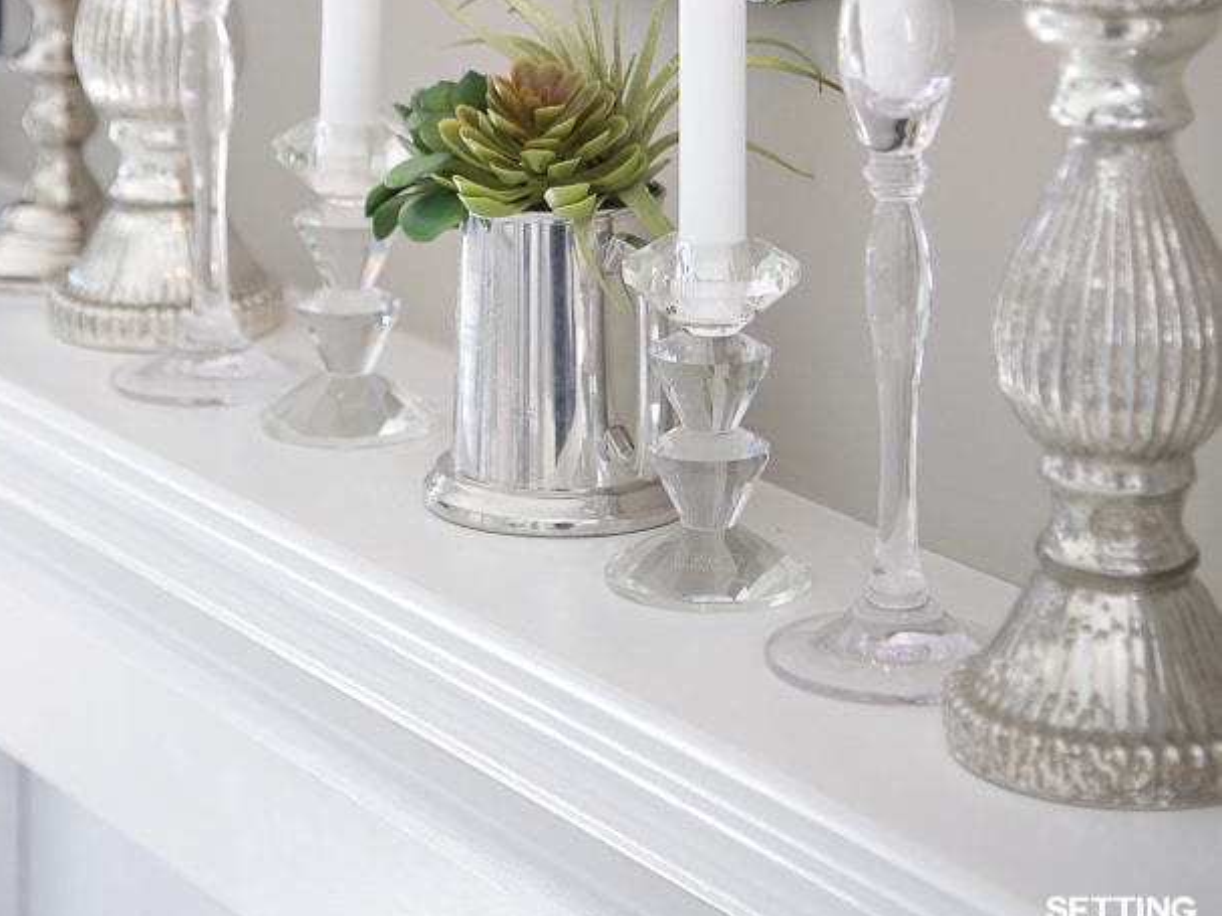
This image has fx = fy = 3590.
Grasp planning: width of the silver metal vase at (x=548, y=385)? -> Somewhere near 7 centimetres.
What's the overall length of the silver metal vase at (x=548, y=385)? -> close to 11 centimetres
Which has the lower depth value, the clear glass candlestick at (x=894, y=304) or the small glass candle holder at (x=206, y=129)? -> The clear glass candlestick is nearer.
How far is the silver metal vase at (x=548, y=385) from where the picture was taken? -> I'd estimate 125 centimetres.
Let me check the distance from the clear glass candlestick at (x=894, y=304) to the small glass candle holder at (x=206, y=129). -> Close to 37 centimetres.
